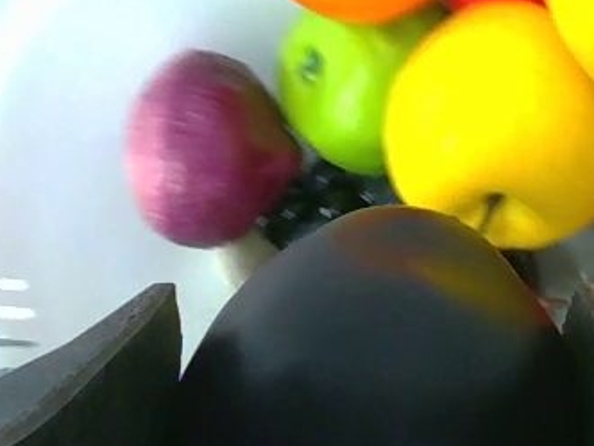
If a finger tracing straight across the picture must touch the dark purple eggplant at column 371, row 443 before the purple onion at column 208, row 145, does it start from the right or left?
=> Right.
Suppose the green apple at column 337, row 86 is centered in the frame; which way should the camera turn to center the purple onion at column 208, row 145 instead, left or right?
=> Left.
